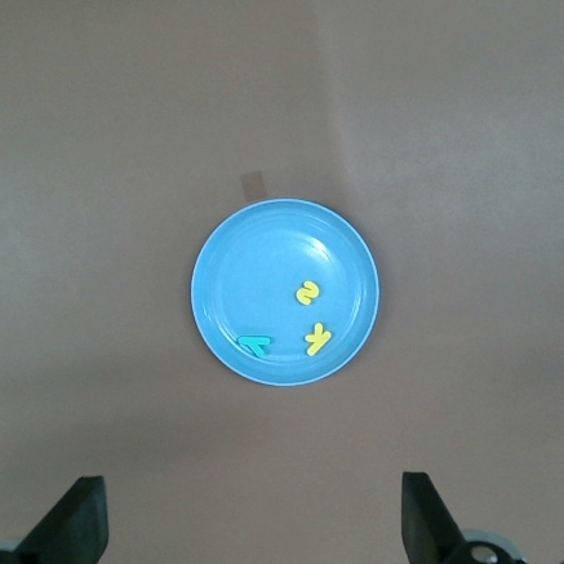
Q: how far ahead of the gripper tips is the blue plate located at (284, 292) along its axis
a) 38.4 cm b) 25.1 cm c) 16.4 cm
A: a)
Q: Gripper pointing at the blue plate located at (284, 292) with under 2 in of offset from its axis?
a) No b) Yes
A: b)
